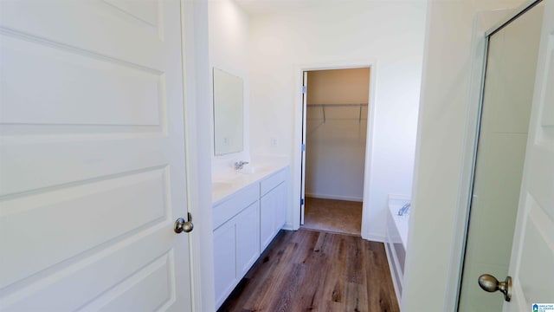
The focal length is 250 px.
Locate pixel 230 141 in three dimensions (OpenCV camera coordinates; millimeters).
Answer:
(-525, -162, 2799)

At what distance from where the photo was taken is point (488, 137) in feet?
3.82

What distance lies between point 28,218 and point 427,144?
5.05 feet

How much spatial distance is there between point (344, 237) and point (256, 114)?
1.92 metres

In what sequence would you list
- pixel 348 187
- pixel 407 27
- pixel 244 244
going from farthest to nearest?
pixel 348 187, pixel 407 27, pixel 244 244

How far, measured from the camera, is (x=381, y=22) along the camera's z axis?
276 centimetres

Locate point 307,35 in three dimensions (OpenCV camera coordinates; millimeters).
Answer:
(371, -1457, 2980)

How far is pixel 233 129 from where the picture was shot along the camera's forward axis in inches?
112

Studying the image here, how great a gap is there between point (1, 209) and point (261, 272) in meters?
2.07

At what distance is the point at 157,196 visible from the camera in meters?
1.00

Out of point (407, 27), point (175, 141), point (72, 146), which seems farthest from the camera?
point (407, 27)

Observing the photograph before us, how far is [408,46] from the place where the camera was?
271 centimetres

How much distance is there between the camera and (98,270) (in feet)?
2.52

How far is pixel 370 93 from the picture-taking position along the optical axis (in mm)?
2865

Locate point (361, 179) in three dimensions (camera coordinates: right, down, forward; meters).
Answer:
(1.52, 0.43, 4.46)

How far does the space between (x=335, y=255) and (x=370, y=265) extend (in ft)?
1.18

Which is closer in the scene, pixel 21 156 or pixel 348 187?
pixel 21 156

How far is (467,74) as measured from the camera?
1.18 m

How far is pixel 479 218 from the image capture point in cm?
120

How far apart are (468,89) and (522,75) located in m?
0.18

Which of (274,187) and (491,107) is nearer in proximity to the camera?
(491,107)

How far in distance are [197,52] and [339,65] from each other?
2.13 m

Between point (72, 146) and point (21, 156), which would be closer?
point (21, 156)
